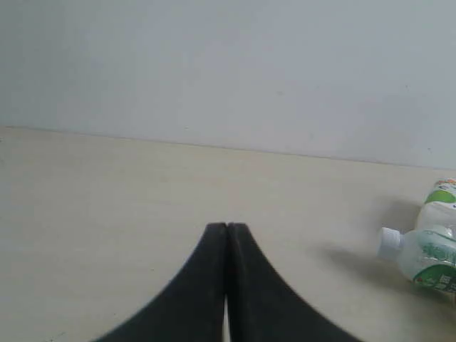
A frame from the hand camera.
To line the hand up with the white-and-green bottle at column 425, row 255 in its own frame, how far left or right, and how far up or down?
210 millimeters to the right, 161 millimeters down
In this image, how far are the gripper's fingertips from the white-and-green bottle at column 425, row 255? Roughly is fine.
341 millimeters
